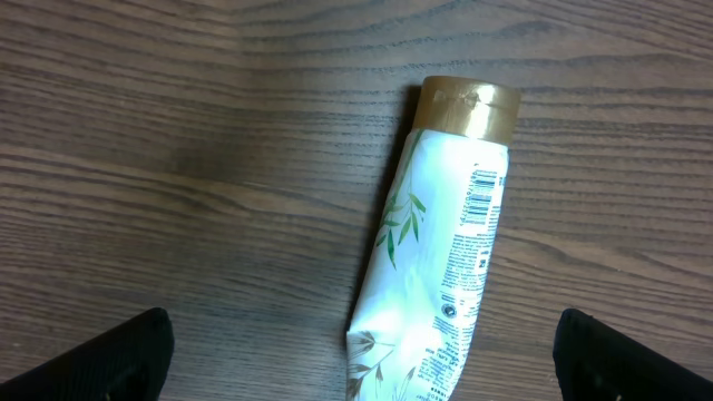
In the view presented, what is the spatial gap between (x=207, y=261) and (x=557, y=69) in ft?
0.757

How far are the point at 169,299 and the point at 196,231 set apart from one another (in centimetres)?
4.4

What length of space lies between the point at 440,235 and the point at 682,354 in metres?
0.225

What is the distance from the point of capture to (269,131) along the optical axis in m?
0.198

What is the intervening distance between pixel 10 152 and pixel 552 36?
0.985 ft

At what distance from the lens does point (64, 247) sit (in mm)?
198

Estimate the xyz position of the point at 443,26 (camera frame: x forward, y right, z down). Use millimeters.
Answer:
(198, 47, -96)

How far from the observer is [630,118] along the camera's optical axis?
0.218 metres

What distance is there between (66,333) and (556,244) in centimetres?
29.9

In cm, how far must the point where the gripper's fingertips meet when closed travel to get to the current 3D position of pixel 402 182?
10.1

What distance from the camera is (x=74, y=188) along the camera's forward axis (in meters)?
0.193

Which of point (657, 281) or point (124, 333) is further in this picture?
point (657, 281)

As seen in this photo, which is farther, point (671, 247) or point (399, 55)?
point (671, 247)

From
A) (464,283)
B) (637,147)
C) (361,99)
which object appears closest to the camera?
(464,283)

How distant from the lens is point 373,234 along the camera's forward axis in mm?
215

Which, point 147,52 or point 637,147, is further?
point 637,147

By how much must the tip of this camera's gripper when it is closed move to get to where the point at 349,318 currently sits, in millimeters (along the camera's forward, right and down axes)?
(127, -5, 38)

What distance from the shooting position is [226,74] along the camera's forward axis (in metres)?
0.191

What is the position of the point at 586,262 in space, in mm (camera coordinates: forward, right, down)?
(233, 148, 39)

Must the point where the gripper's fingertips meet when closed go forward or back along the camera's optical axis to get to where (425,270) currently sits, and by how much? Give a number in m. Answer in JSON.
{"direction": "forward", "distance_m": 0.087}

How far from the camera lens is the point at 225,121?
7.67 inches

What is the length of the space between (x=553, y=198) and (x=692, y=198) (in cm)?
9.7

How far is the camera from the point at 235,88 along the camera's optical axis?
0.631 feet

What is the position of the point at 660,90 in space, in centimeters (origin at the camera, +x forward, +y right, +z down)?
(21.7, 18.3, -6.7)

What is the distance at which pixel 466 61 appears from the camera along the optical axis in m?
0.202

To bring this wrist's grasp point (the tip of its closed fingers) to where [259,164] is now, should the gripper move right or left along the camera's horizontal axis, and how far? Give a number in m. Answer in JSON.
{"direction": "left", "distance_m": 0.054}

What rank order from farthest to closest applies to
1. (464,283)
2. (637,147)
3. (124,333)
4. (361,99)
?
(637,147) > (361,99) > (464,283) > (124,333)
